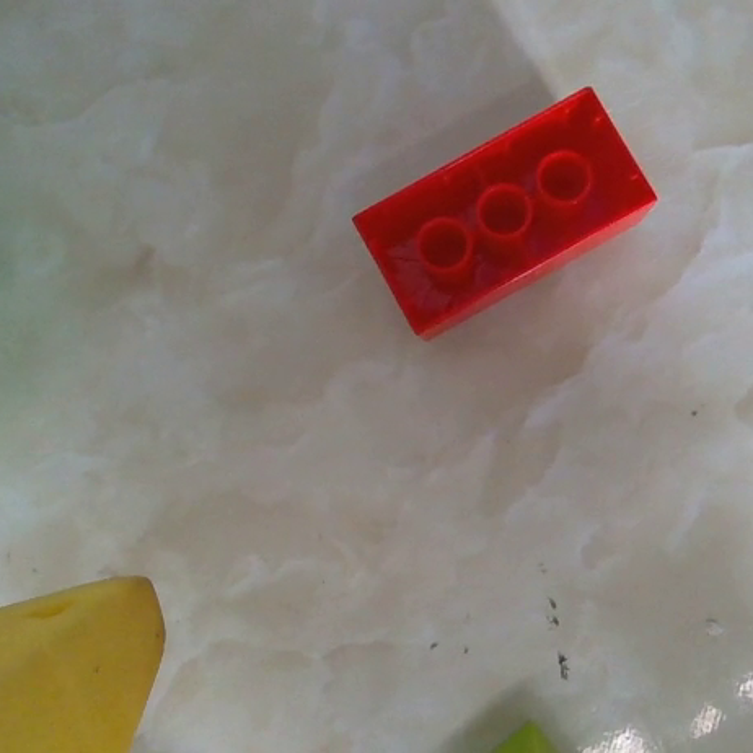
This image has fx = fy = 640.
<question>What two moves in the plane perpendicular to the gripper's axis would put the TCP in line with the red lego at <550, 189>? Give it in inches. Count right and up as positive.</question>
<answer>(0.7, 1.8)</answer>
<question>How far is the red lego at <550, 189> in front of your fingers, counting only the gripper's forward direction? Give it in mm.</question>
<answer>85</answer>
